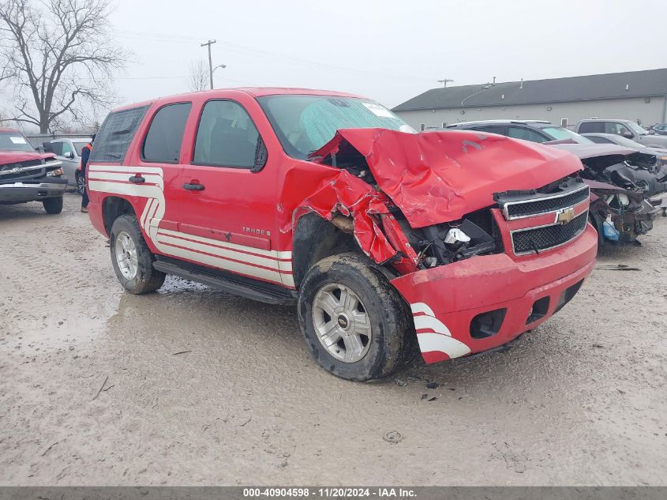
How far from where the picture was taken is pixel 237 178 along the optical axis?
403 cm

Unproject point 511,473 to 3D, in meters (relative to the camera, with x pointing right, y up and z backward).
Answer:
(0.85, -1.07, -2.56)

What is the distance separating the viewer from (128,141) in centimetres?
534

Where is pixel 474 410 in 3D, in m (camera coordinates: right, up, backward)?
(0.83, -0.95, -3.16)

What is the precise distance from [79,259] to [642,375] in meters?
6.83

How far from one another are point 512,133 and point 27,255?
822 cm

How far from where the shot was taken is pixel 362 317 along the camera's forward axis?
334 centimetres

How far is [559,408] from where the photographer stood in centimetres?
315

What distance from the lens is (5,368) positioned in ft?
12.8

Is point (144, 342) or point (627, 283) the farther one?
point (627, 283)

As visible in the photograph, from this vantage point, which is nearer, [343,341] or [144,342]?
[343,341]

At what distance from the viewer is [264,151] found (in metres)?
3.87

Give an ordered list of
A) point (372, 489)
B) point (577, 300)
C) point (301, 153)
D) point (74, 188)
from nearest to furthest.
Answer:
point (372, 489)
point (301, 153)
point (577, 300)
point (74, 188)

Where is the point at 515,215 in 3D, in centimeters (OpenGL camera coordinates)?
(105, 20, -308)

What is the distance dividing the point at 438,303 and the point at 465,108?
52.3m

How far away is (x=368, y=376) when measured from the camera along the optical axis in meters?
3.36

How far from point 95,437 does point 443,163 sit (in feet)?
8.52

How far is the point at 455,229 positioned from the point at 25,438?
268 cm

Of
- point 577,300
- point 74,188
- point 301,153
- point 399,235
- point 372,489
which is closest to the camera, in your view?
point 372,489

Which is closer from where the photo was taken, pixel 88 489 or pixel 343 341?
pixel 88 489

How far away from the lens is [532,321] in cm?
323

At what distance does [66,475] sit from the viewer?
2641 millimetres

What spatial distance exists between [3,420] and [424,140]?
3.07m
